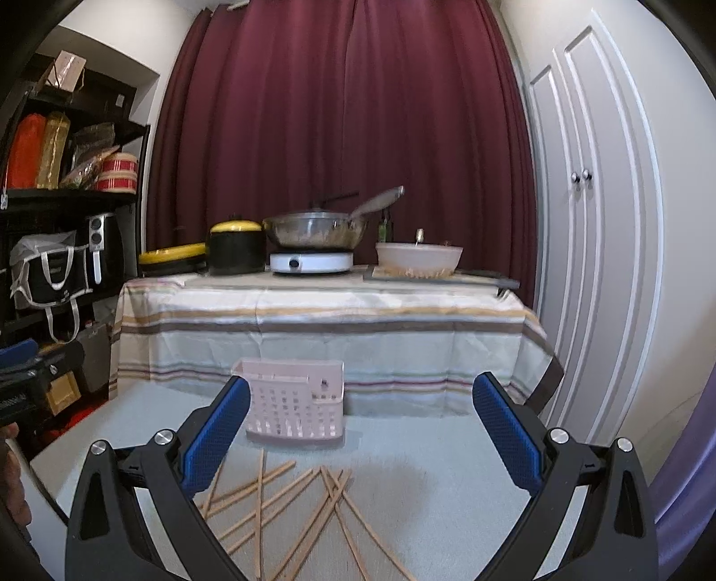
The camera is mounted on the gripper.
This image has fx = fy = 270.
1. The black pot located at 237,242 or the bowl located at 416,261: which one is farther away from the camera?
black pot
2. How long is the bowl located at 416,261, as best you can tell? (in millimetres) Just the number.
205
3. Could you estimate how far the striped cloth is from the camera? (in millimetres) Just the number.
590
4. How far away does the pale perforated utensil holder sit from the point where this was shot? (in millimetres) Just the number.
404
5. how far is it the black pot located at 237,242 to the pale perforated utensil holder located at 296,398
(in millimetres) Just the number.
563
